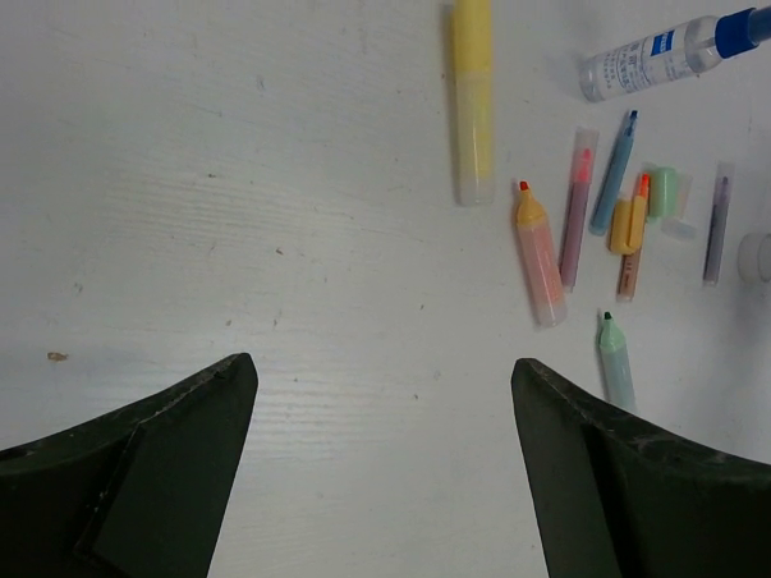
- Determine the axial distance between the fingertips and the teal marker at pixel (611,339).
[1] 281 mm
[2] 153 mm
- [2] 153 mm
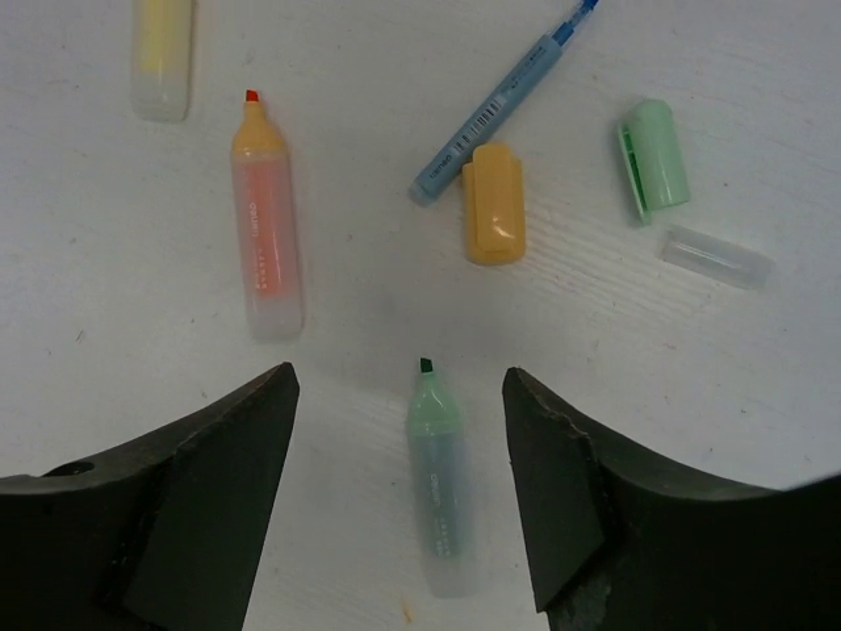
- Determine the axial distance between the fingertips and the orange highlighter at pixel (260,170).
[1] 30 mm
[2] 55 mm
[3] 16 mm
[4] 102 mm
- [4] 102 mm
